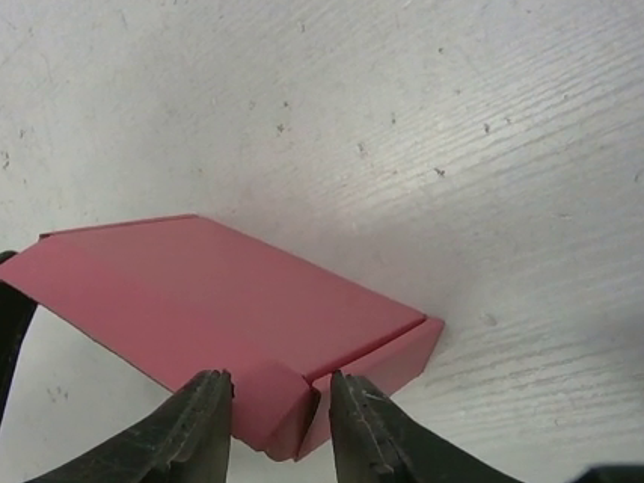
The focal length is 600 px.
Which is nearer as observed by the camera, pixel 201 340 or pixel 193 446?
pixel 193 446

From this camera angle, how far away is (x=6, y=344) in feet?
0.67

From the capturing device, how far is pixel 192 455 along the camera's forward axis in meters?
0.09

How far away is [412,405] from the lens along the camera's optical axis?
0.23 m

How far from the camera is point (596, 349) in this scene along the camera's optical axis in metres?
0.19

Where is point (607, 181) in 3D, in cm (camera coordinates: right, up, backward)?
(8.5, 1.7, -18.3)

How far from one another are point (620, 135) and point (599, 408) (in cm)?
8.5

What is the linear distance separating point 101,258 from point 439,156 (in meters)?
0.12

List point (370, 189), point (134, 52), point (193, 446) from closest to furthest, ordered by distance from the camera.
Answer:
point (193, 446)
point (370, 189)
point (134, 52)

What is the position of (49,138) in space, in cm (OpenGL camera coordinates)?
(-15.5, 5.9, -33.0)

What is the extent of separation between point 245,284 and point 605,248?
11.6 cm

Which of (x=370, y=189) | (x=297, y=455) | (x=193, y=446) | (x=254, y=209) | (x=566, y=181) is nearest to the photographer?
(x=193, y=446)

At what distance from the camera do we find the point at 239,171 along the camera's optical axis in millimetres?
259

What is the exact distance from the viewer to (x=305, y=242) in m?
0.24

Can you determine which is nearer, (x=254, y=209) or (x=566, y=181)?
(x=566, y=181)

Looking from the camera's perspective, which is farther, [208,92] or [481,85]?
[208,92]

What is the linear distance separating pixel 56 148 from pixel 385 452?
0.30 meters

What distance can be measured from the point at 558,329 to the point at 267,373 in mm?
99

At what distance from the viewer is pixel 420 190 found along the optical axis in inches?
8.50

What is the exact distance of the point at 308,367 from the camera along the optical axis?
163 mm

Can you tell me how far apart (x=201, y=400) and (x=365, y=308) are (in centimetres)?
10.7

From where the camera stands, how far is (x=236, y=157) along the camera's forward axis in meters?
0.26

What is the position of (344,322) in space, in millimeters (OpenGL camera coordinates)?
(7, -27, -196)
